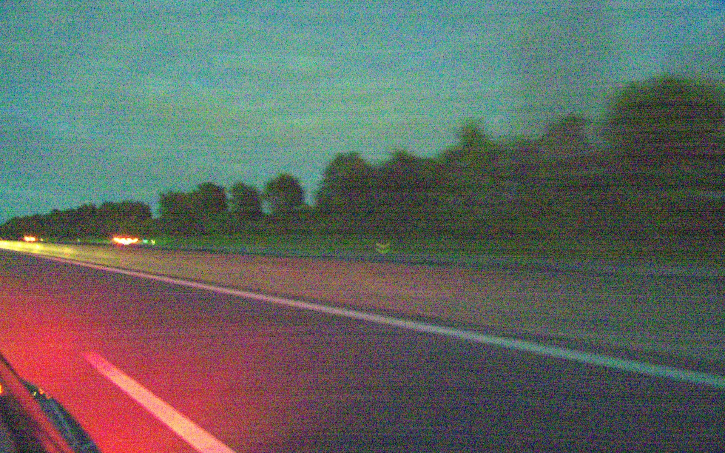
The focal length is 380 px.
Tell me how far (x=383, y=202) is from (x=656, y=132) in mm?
21090

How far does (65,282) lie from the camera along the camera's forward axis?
11791 mm

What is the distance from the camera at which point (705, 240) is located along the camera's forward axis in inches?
869

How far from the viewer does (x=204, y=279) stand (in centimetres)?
1125

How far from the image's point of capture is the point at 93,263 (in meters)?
19.0

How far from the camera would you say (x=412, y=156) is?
3570cm

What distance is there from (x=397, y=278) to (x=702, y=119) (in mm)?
23526

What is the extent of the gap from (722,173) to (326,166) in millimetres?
33261

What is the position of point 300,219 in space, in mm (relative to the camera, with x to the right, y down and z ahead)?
(-6952, -663, 46492)

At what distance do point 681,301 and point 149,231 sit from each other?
8701 centimetres

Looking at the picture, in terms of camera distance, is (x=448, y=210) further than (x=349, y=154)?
No

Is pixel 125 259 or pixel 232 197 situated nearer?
pixel 125 259

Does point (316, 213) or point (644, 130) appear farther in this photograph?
point (316, 213)

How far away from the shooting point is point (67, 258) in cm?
2277

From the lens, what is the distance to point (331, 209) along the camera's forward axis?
1821 inches

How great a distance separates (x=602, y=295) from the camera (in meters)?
4.73

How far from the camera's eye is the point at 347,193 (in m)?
39.5

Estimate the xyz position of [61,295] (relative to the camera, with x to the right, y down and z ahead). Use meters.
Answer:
(-7.20, 1.67, 9.17)

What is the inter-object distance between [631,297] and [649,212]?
2372cm

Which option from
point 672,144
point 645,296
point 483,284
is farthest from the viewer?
point 672,144

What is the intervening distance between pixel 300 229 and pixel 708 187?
3646 cm

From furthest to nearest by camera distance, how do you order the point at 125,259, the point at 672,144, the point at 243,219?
the point at 243,219 > the point at 672,144 > the point at 125,259

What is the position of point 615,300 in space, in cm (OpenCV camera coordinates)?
(319, 90, 464)
